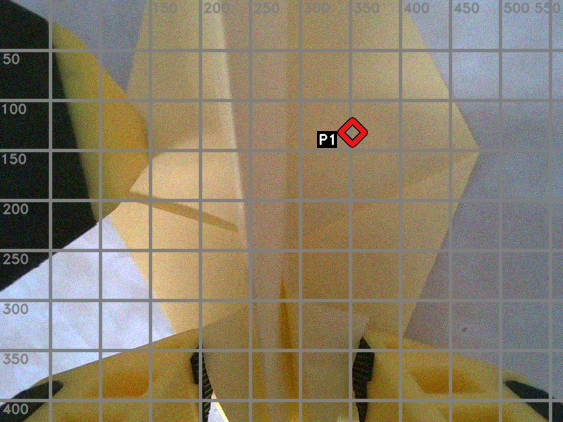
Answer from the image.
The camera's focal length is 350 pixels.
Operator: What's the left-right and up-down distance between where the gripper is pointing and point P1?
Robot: 1.7 centimetres right, 5.3 centimetres up.
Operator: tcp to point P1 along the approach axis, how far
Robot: About 1.8 centimetres.
